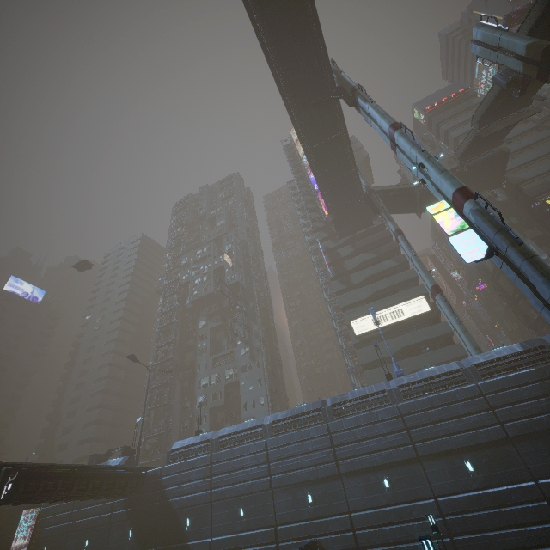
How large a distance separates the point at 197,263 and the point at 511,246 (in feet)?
192

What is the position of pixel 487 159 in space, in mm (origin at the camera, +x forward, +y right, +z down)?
(36938, 28569, -15525)

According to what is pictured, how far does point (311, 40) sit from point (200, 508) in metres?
45.1

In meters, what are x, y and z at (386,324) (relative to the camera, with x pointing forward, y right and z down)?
(37.44, 15.15, 6.73)

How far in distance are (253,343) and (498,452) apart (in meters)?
35.4

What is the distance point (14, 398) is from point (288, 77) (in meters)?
94.0

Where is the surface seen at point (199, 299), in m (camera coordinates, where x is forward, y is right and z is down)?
(57.16, -15.63, 5.09)

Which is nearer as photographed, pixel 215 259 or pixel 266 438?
pixel 266 438

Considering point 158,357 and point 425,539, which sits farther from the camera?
point 158,357

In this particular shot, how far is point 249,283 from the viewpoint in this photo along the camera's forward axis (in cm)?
5694

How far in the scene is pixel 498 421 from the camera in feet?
62.7

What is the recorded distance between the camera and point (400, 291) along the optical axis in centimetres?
4072

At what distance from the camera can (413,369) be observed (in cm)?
3334

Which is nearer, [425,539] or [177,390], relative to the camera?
[425,539]

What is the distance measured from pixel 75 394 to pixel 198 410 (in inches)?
1410

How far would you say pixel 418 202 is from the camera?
4078 centimetres

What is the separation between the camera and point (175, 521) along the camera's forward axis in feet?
81.7

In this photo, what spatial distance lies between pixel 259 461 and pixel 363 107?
33.5 metres

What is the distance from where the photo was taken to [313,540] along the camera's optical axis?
766 inches

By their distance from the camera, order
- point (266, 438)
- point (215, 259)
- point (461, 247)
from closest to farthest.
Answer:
point (461, 247), point (266, 438), point (215, 259)

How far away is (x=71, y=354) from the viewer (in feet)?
232

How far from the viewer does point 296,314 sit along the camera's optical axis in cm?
7738

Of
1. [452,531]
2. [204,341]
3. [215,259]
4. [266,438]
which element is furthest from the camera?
[215,259]
